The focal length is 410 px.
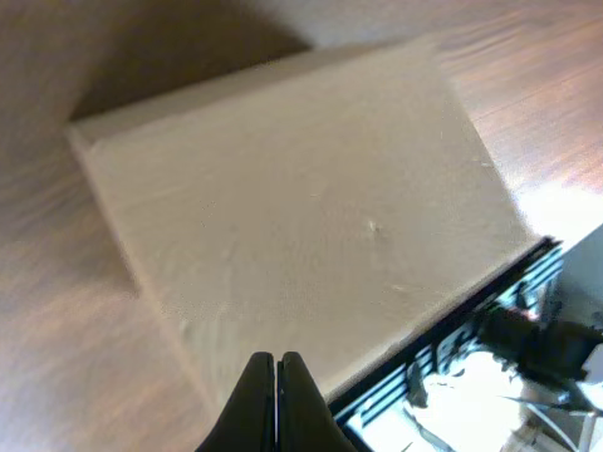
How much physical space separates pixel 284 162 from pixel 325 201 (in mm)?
27

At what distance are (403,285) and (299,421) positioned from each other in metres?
0.15

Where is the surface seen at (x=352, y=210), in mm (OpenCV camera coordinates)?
(25, -8, 203)

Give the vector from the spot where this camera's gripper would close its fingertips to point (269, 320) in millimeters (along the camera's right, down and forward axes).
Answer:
(-9, 7, 82)

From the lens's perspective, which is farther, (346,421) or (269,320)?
(346,421)

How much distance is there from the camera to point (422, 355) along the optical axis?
0.50 meters

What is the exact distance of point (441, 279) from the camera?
217 millimetres

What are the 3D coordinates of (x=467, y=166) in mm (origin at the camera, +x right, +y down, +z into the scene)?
(96, -34, 239)

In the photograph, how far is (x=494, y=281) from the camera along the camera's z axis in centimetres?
56.2

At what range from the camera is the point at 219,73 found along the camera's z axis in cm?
27.7

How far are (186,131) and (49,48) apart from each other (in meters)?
0.11

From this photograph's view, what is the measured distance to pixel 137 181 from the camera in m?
0.17

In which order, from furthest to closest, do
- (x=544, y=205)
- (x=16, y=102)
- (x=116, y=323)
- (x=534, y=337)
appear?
(x=544, y=205)
(x=534, y=337)
(x=116, y=323)
(x=16, y=102)

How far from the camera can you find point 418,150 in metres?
0.23

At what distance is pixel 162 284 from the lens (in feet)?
0.54

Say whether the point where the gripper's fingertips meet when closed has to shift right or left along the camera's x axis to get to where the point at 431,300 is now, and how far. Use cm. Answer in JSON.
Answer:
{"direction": "right", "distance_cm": 7.2}

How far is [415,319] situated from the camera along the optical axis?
20.6 cm

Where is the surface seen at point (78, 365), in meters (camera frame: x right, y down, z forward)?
(-0.161, 0.102, 0.286)

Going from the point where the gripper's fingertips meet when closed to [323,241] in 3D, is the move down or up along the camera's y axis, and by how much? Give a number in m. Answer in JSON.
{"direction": "up", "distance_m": 0.027}

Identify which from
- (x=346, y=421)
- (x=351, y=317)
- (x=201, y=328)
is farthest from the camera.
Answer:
(x=346, y=421)

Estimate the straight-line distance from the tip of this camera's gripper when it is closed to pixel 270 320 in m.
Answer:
0.08

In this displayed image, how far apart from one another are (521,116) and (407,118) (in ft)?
1.12

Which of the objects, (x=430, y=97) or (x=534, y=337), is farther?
(x=534, y=337)

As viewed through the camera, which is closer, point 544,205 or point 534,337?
point 534,337

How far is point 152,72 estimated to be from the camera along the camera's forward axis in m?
0.25

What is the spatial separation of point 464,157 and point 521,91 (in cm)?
30.7
